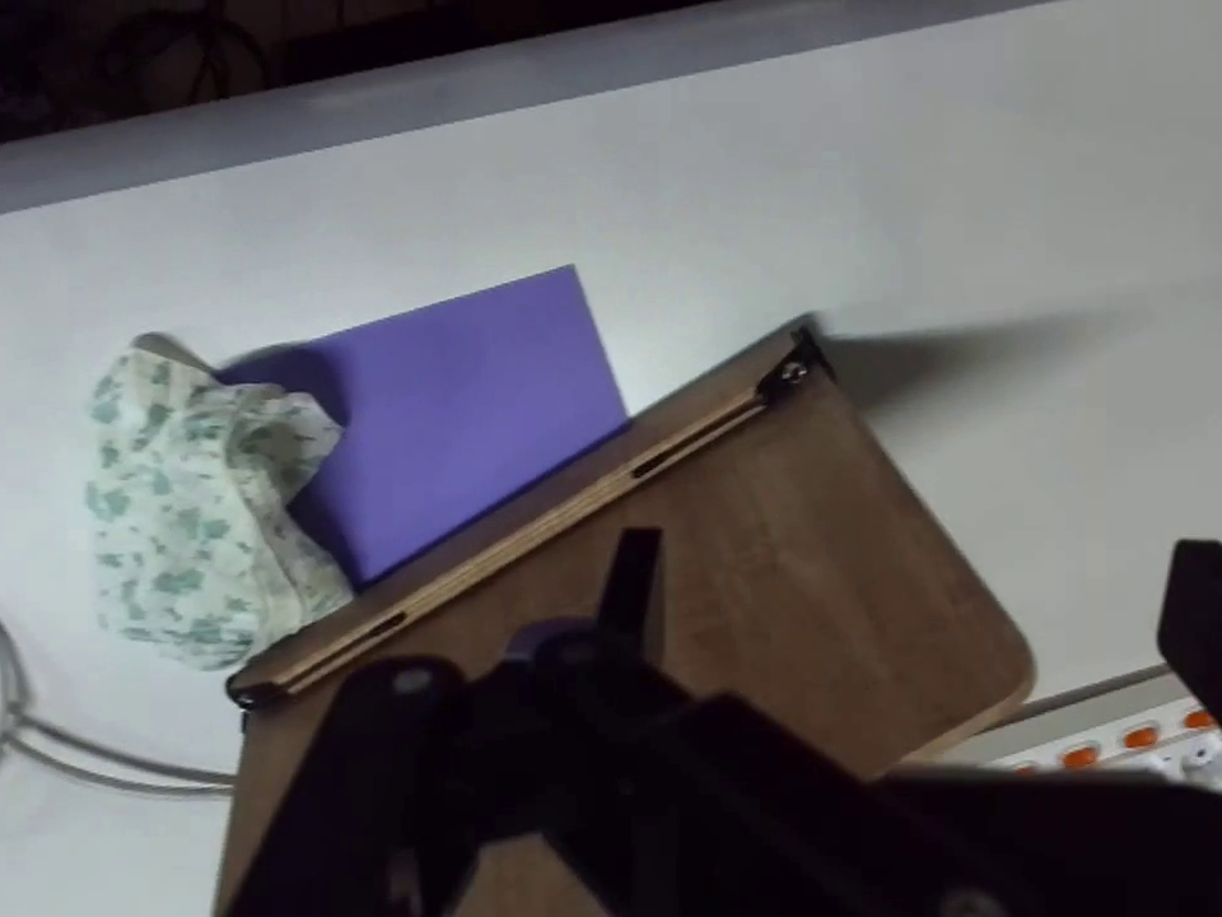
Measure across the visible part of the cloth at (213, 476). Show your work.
True span ≈ 17.7 cm
Endpoints: (207, 372), (225, 665)
Span in the image = √((225 − 207)² + (665 − 372)²) = 294 px
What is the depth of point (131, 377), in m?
0.500
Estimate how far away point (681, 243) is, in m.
0.533
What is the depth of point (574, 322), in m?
0.538
